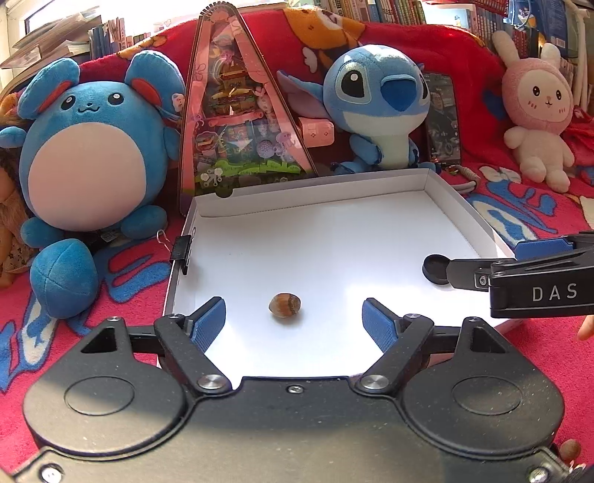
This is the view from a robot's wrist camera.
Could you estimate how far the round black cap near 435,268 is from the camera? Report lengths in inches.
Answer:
Around 9.1 inches.
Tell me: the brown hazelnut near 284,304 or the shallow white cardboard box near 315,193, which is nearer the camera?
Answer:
The brown hazelnut.
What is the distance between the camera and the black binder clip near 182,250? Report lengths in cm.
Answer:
Around 22.5 centimeters.
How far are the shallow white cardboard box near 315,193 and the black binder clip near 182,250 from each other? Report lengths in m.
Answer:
Around 0.165 meters.
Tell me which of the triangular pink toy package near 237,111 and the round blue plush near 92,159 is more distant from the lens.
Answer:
The triangular pink toy package.
